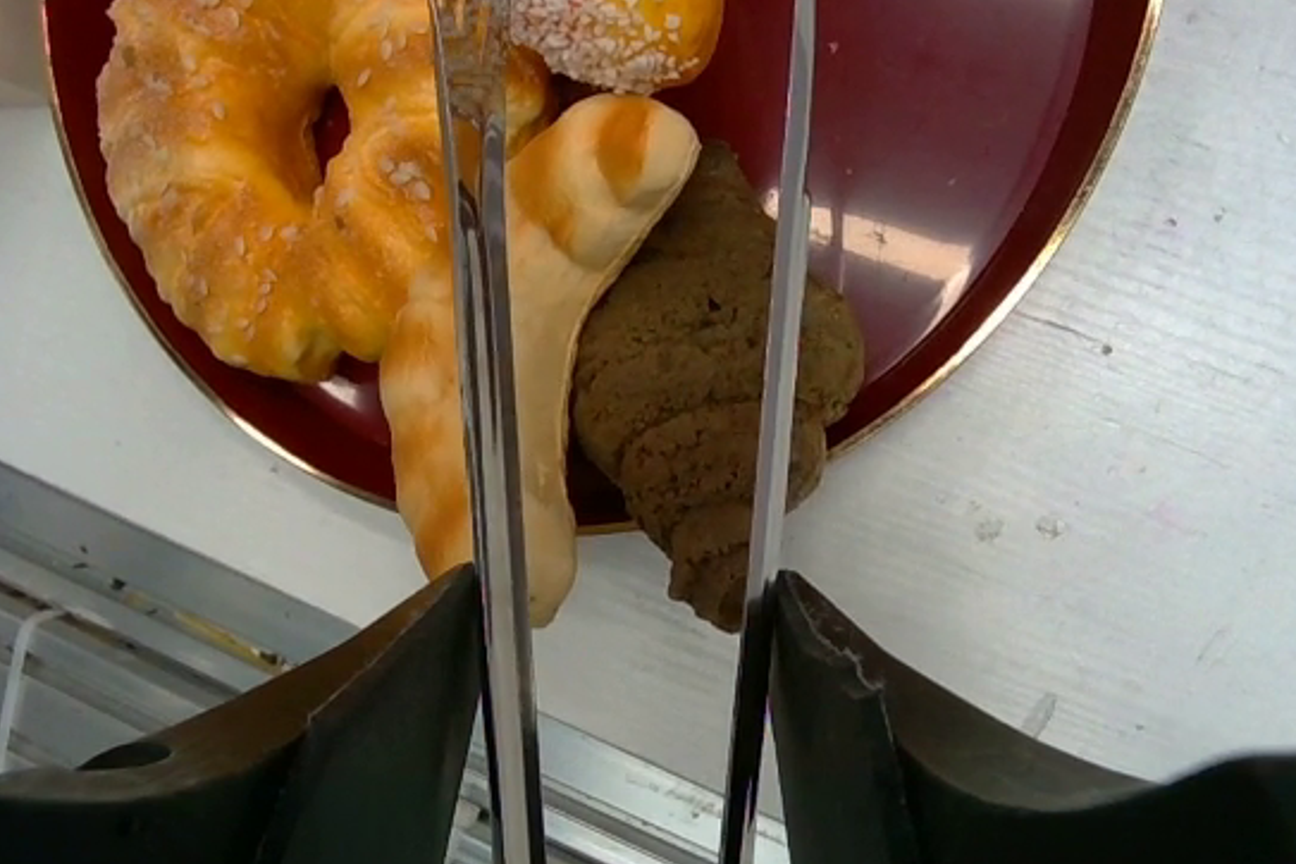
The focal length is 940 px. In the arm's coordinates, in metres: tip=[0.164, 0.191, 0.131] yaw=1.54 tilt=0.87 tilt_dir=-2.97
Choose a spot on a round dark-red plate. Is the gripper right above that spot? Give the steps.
Round dark-red plate: pixel (984, 27)
Spot straight below the gripper: (684, 560)
Gap right in the picture ≈ 0.063 m
Gap up in the picture ≈ 0.130 m
Picture right, in the arm's axes = (cos(yaw), sin(yaw)) = (cos(1.54), sin(1.54)) = (0.031, 1.000)
Picture up, in the arm's axes = (-sin(yaw), cos(yaw)) = (-1.000, 0.031)
Move = gap right × picture right + gap up × picture up = 0.063 × (0.031, 1.000) + 0.130 × (-1.000, 0.031) = (-0.128, 0.067) m
Target = tip + move = (0.164, 0.191) + (-0.128, 0.067) = (0.036, 0.258) m
Length of the move = √((-0.128)² + 0.067²) = 0.144 m
Lined up (within 0.02 m)? 0.144 ≥ 0.02, so no
